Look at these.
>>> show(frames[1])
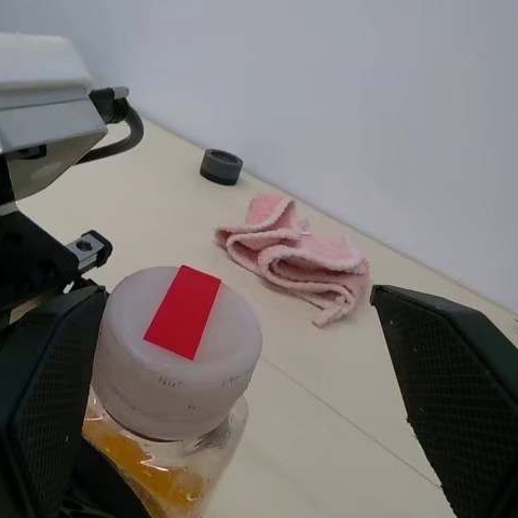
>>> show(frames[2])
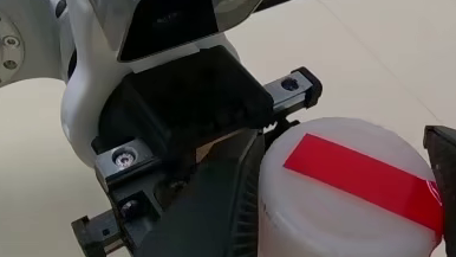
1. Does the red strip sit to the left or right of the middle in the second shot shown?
right
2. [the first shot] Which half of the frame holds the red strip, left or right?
left
